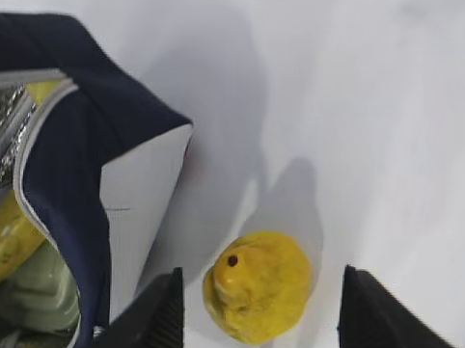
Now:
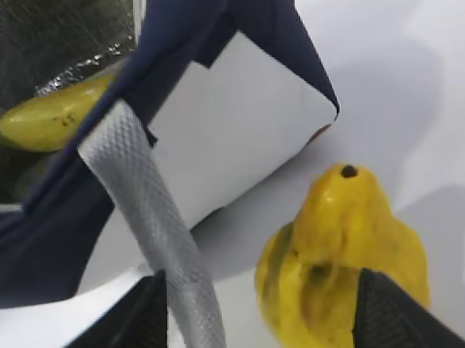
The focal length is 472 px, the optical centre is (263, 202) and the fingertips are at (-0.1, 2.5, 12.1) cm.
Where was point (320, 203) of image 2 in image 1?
[225, 283]
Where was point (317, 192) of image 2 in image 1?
[220, 277]
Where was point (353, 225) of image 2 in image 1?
[250, 284]
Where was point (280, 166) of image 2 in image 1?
[174, 185]
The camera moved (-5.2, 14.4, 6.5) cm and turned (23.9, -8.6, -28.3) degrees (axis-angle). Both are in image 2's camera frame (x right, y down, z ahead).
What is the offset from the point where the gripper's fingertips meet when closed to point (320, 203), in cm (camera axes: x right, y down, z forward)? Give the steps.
Same point in image 1: (225, 283)
Lens distortion: small
Corrected for the turn = (225, 283) rotated by (-23.9, 8.6, 28.3) degrees = (201, 489)
Parallax in y = 489 − 203 = 286 px
Pixels from centre = 489 − 202 = 287 px
Depth = (focal length × move down − pixels from centre × move ahead) ÷ parallax = (472 × 14.4 − 287 × 6.5) ÷ 286 = (6796.8 − 1865.5) ÷ 286 = 4931.3 ÷ 286 = 17.2 cm
Right of the camera = (x − centre x) × depth ÷ focal length = (320 − 263) × 17.2 ÷ 472 = 2.1 cm
Down from the camera = (y − centre y) × depth ÷ focal length = (203 − 202) × 17.2 ÷ 472 = 0.0 cm
Offset = (right, down, depth) − fingertips = (2.1, 0.0, 17.2) − (-0.1, 2.5, 12.1) = (2.2, -2.5, 5.1) cm
Would closing now pinch that exact spot? no
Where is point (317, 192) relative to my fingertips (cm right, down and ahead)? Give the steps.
Same point in image 1: (220, 277)
Lens distortion: small
Corrected for the turn = (220, 277) rotated by (-23.9, 8.6, 28.3) degrees = (200, 479)
Parallax in y = 479 − 192 = 287 px
Pixels from centre = 479 − 202 = 277 px
Depth = (focal length × move down − pixels from centre × move ahead) ÷ parallax = (472 × 14.4 − 277 × 6.5) ÷ 287 = (6796.8 − 1800.5) ÷ 287 = 4996.3 ÷ 287 = 17.4 cm
Right of the camera = (x − centre x) × depth ÷ focal length = (317 − 263) × 17.4 ÷ 472 = 2.0 cm
Down from the camera = (y − centre y) × depth ÷ focal length = (192 − 202) × 17.4 ÷ 472 = -0.4 cm
Offset = (right, down, depth) − fingertips = (2.0, -0.4, 17.4) − (-0.1, 2.5, 12.1) = (2.1, -2.9, 5.3) cm
Would closing now pinch that exact spot? no
